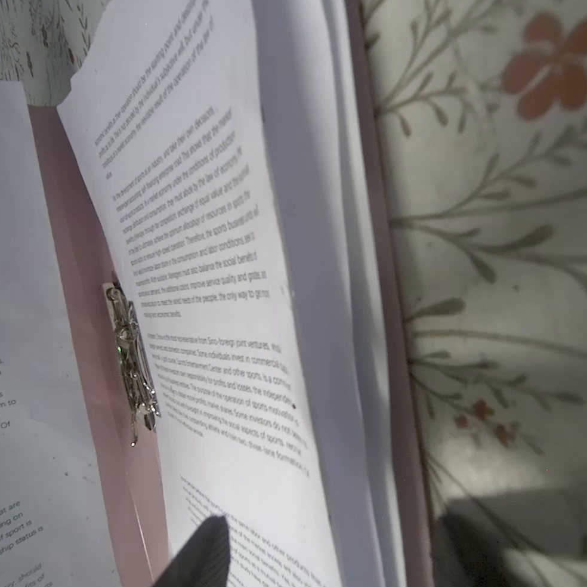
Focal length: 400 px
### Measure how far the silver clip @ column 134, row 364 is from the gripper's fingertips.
Approximately 18.8 centimetres.

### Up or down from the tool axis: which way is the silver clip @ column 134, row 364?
Down.

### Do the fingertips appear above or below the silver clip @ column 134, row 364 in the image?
Below.

